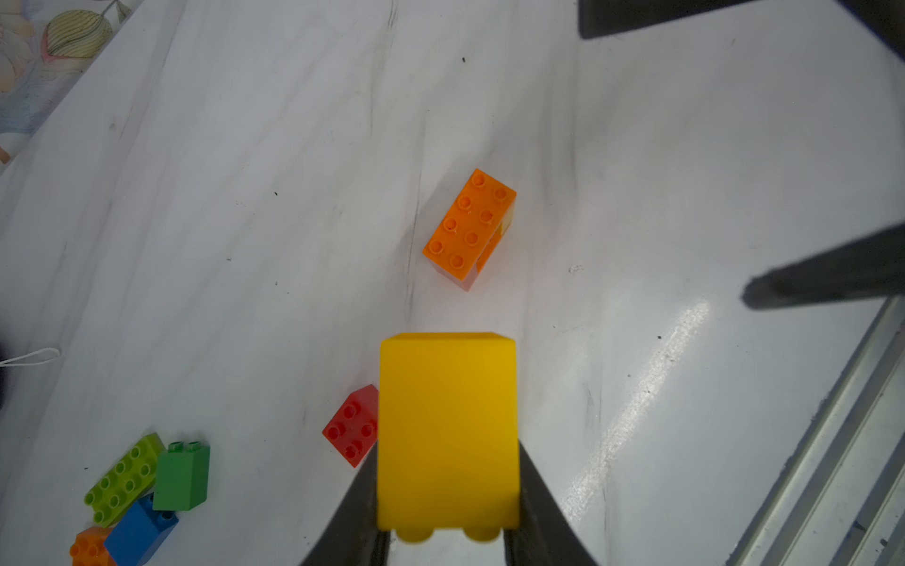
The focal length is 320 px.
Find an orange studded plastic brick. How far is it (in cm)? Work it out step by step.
Position in the image: (468, 223)
Edges: (444, 271), (501, 183)
Size in pixels = sqrt((501 - 444)**2 + (271 - 183)**2) = 105 px
Physical size ~ 6.3 cm
Distance = focal length * physical size / size in pixels = 320 * 6.3 / 105 = 19.2 cm
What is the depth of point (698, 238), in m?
0.24
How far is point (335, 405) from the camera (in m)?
0.25
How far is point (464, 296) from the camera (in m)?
0.25
